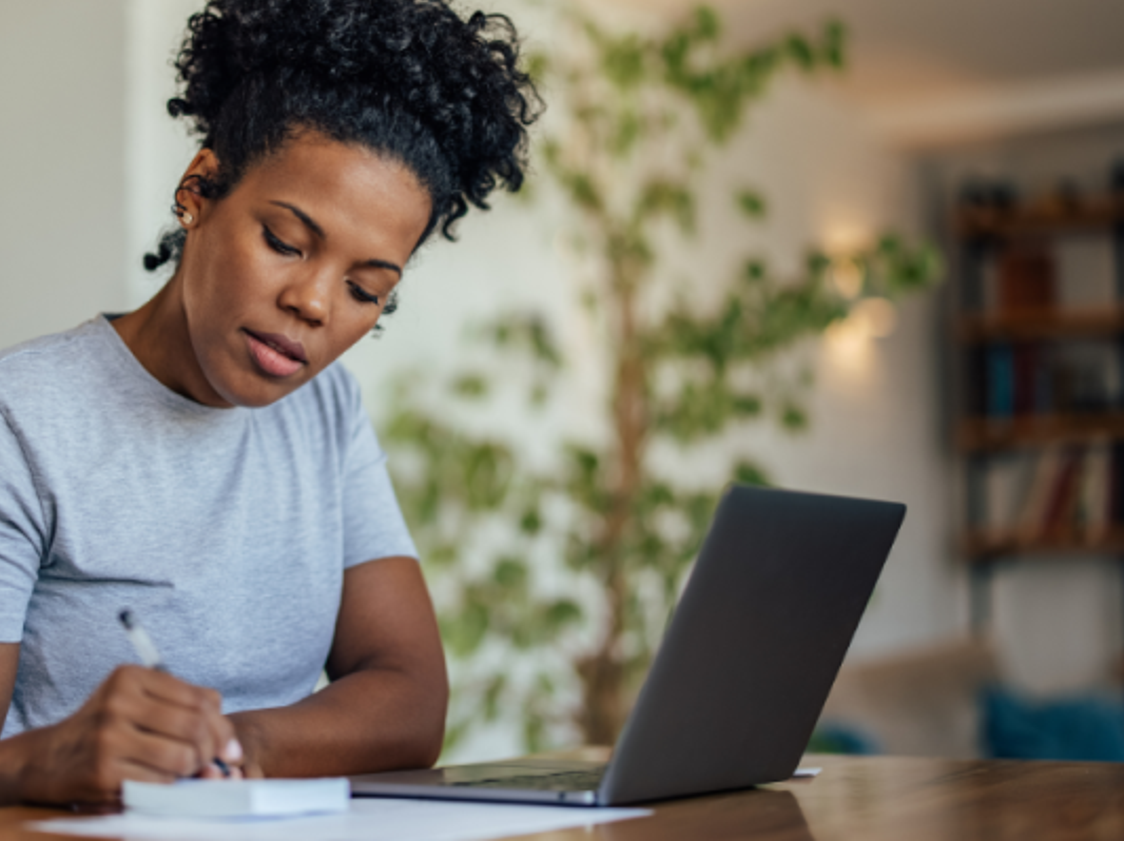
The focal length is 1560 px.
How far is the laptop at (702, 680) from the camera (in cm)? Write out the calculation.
Edge pixels: (354, 791), (904, 506)
True span ≈ 40.5 cm
Apparent span = √((904 − 354)² + (791 − 506)²) = 619 px
Distance = focal length × true span ÷ apparent span = 1560 × 40.5 ÷ 619 = 102.1 cm
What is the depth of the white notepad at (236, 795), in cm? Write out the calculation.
Edge pixels: (123, 799), (349, 796)
True span ≈ 12.8 cm
Apparent span = √((349 − 123)² + (799 − 796)²) = 226 px
Distance = focal length × true span ÷ apparent span = 1560 × 12.8 ÷ 226 = 88.4 cm
